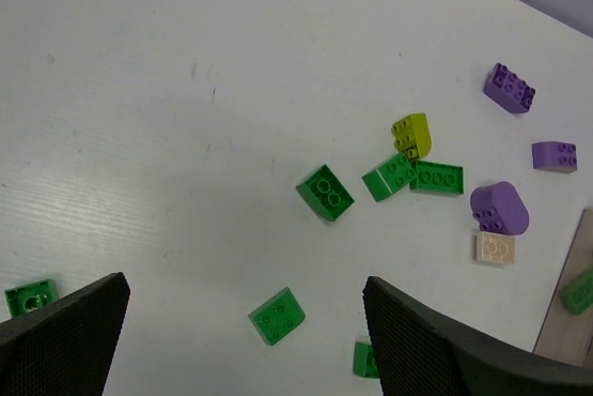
To bring the partly hidden green brick at (279, 315) into the middle of the view after focusing on the purple rounded brick at (500, 212), should I tell the operator to pan right or left? -> Left
Which half of the frame is the worse place to drop a tool that must not touch the purple rounded brick at (500, 212), left or right? -> Right
If a gradient fades the image to black at its bottom edge, which of the purple rounded brick at (500, 212) or the partly hidden green brick at (279, 315) would be dimmed more? -> The partly hidden green brick
